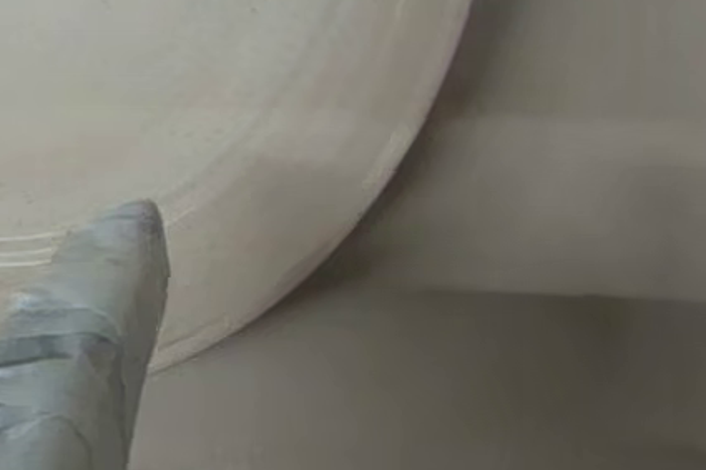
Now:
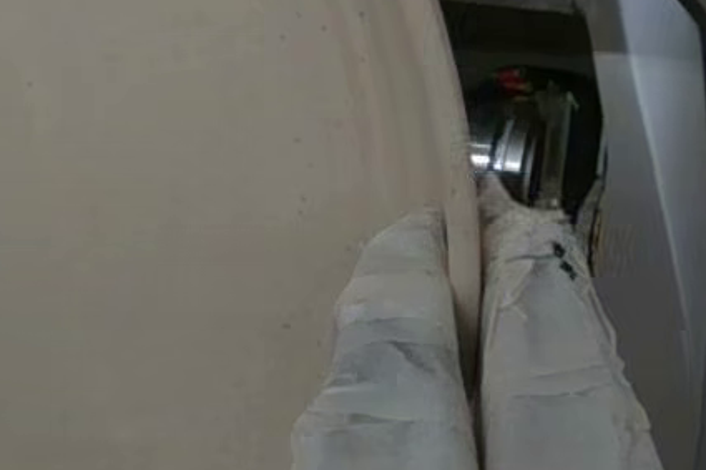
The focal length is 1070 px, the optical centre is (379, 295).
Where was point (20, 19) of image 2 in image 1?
out of view
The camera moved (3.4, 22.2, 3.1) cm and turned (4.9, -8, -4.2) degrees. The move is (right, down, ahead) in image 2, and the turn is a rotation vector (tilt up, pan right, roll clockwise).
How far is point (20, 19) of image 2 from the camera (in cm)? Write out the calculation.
In image 1: out of view, so can't triangulate
Depth by eye ≈ 15.6 cm
